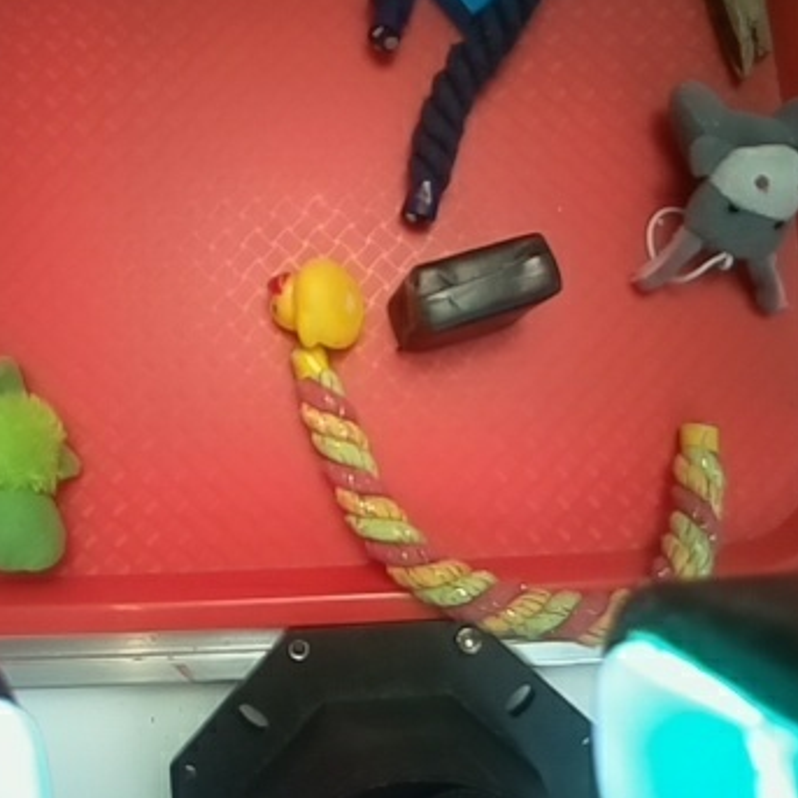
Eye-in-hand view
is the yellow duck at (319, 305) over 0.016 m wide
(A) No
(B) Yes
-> (B) Yes
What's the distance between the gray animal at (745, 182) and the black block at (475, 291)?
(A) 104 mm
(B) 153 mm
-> (A) 104 mm
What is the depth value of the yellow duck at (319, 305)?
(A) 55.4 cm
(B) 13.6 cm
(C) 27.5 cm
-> (C) 27.5 cm
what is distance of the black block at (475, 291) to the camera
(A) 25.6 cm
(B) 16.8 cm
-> (A) 25.6 cm
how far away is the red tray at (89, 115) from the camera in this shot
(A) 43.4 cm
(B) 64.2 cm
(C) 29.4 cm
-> (C) 29.4 cm
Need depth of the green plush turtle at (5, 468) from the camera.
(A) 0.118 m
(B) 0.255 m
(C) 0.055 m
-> (B) 0.255 m
